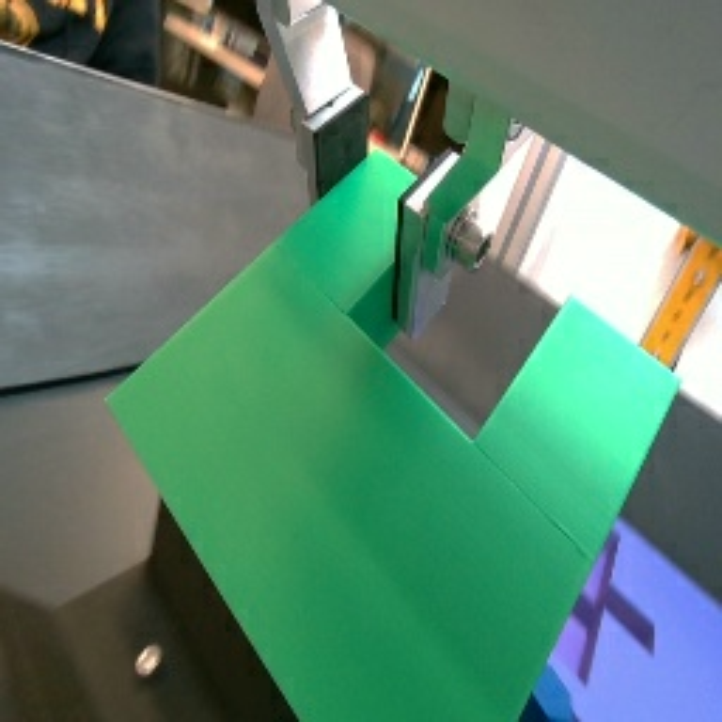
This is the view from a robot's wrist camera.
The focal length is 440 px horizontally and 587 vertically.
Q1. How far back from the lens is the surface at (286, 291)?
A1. Approximately 119 mm.

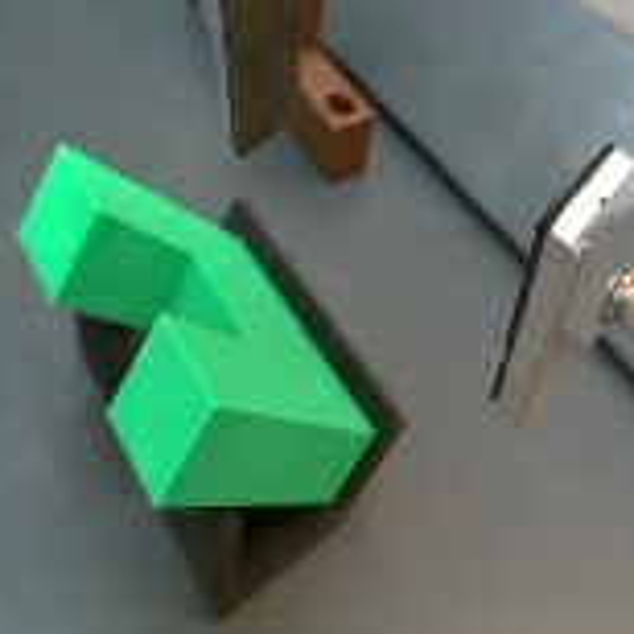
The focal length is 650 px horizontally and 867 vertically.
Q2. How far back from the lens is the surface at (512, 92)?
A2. Approximately 395 mm.

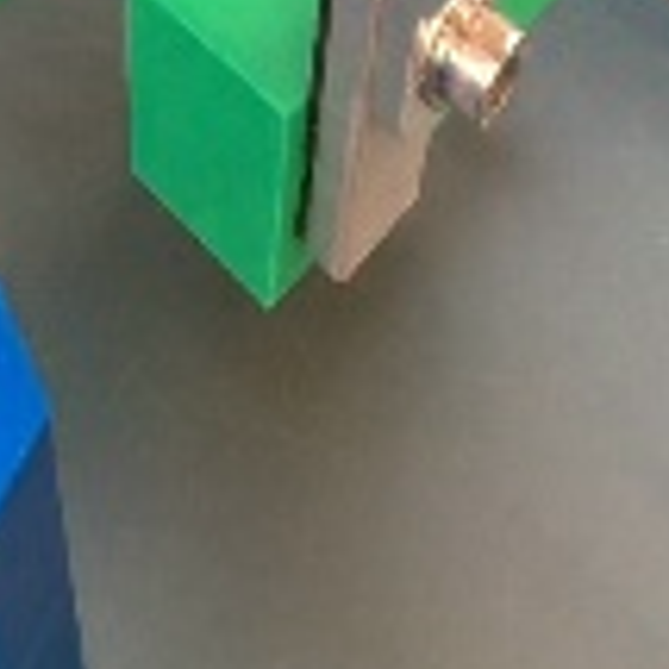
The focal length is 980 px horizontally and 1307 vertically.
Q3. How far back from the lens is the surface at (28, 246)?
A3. Approximately 204 mm.

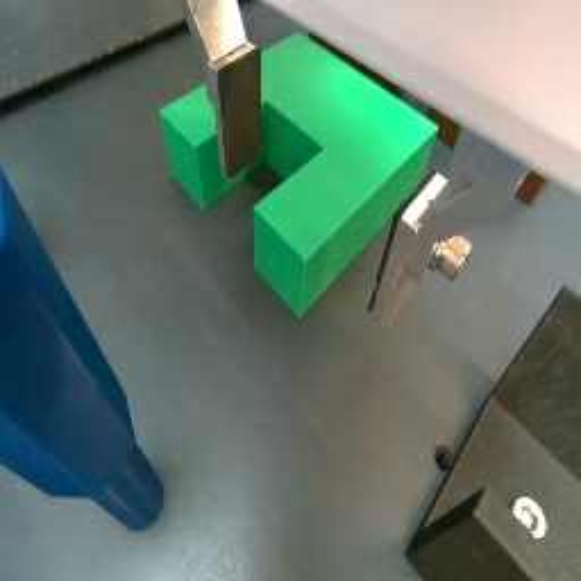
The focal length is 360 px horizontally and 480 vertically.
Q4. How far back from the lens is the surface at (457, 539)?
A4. Approximately 87 mm.

